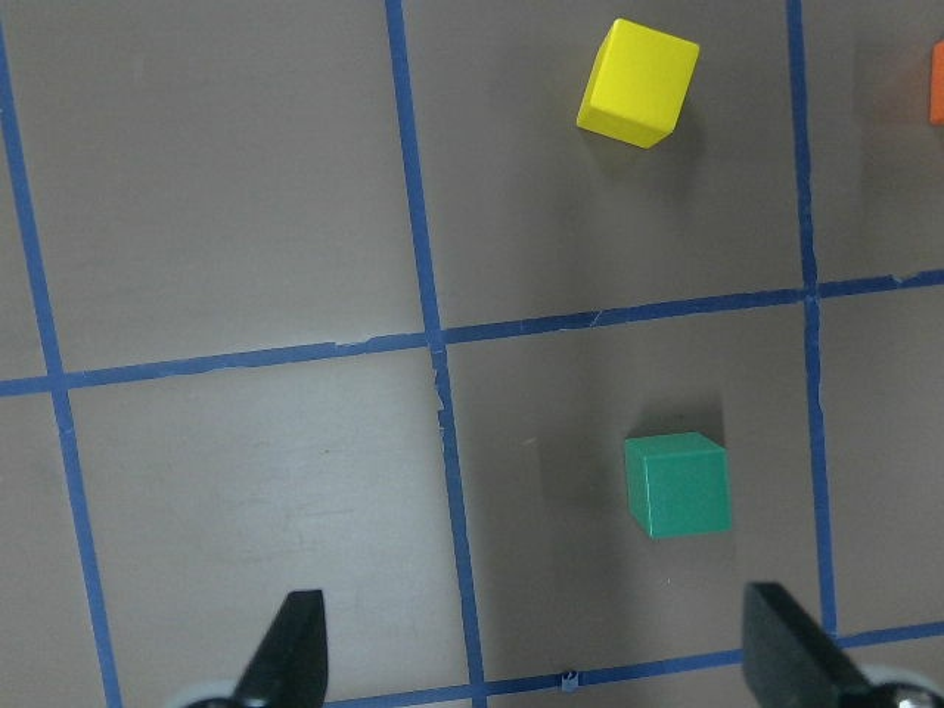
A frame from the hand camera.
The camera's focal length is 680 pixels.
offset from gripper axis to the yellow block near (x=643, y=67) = 0.077 meters to the right; 0.190 meters up
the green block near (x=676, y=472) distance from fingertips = 0.256 meters
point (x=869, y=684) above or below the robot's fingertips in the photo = below
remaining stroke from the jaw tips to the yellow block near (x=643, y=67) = 0.236 meters
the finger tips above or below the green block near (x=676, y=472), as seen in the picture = below
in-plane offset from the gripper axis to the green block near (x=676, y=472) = 0.101 meters to the right; 0.036 meters down
